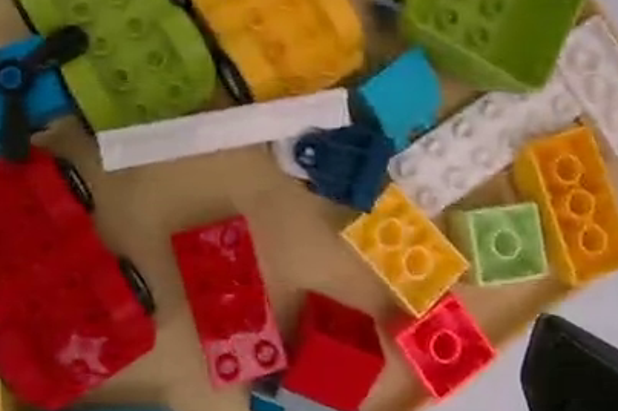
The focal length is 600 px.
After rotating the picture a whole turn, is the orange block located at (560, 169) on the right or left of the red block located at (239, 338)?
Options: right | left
right
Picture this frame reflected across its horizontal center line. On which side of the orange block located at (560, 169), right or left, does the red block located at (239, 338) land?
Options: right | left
left
